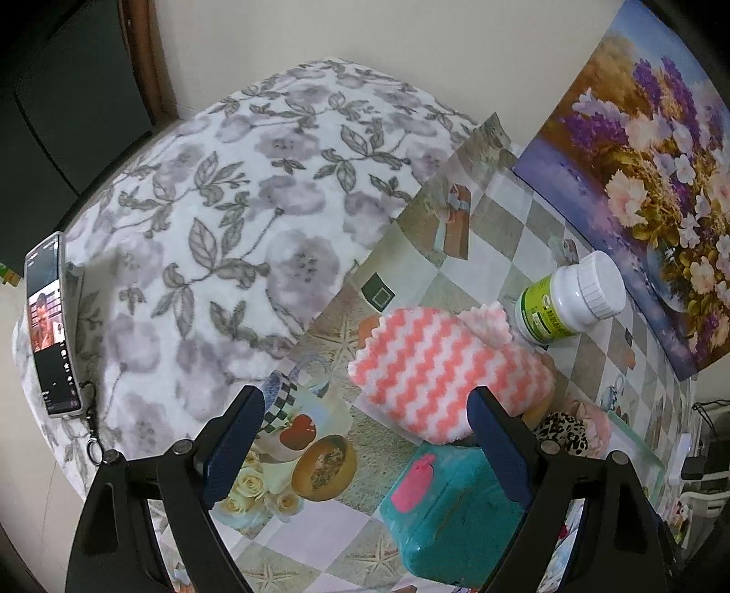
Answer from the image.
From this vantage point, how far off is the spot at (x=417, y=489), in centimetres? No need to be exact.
Depth: 14 cm.

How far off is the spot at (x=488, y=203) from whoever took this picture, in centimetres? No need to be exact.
About 27 cm from the camera.

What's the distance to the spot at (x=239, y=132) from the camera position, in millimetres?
Depth: 253 mm.

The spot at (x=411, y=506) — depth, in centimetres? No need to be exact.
I'd estimate 13 cm.

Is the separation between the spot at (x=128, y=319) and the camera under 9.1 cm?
no

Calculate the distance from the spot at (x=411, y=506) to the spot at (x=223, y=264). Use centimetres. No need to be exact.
They're about 22 cm apart.

